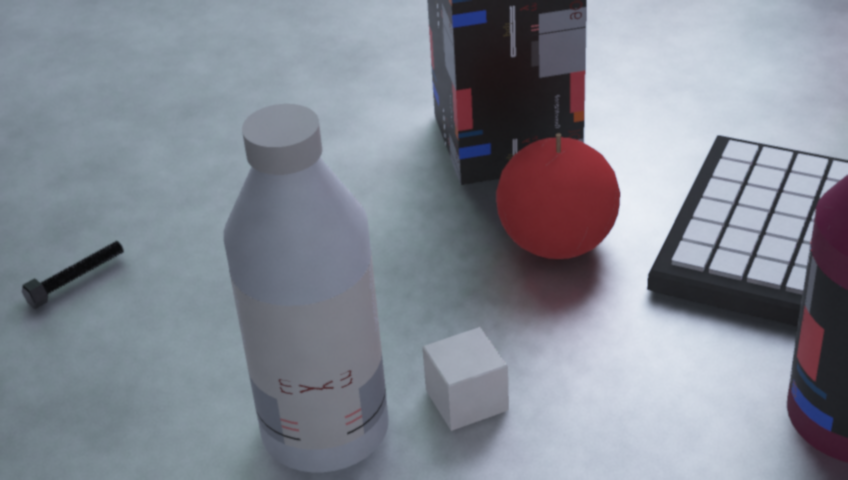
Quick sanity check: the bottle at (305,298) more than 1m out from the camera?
no
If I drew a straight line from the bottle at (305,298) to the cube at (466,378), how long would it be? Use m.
0.099m
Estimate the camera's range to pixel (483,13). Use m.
0.709m
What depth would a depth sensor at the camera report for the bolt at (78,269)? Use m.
0.723m
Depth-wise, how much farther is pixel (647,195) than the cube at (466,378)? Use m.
0.145m
